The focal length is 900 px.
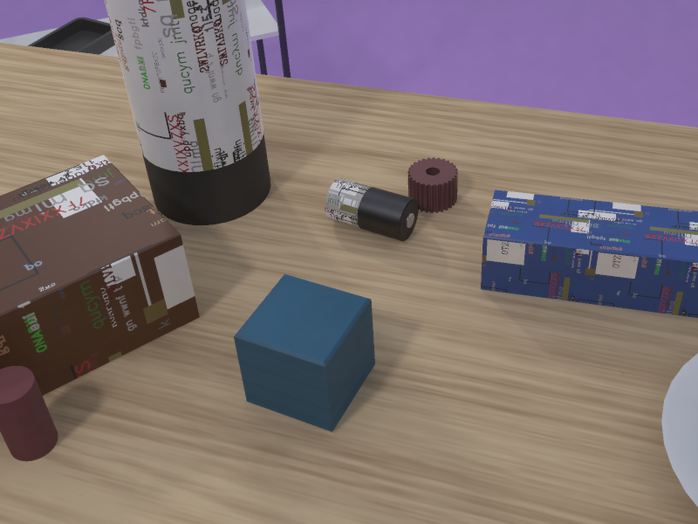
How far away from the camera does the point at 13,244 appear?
18.02 inches

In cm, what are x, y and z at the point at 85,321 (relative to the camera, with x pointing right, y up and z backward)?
(-13.1, -3.0, -44.9)

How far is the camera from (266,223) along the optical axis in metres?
0.56

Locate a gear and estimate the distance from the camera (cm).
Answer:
(433, 184), 54.1 cm

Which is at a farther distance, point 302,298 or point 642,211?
point 642,211

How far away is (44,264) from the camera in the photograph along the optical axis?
17.47 inches

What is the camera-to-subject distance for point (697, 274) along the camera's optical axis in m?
0.45

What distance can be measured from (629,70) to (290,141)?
5.133 feet

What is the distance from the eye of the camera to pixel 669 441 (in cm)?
39.0

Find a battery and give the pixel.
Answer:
(372, 209)

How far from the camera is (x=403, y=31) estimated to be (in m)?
2.21

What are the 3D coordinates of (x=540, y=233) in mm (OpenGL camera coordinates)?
(100, 15, -472)

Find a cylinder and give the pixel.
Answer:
(24, 416)

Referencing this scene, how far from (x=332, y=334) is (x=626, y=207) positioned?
0.602ft

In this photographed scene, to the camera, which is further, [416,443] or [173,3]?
[173,3]

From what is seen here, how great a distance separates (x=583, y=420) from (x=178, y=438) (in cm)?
19.2

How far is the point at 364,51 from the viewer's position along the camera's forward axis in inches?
84.38

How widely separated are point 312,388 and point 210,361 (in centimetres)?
8.0

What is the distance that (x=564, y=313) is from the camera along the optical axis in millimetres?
479

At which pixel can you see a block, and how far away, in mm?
(306,351), 404 mm

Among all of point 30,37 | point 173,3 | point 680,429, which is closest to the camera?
point 680,429
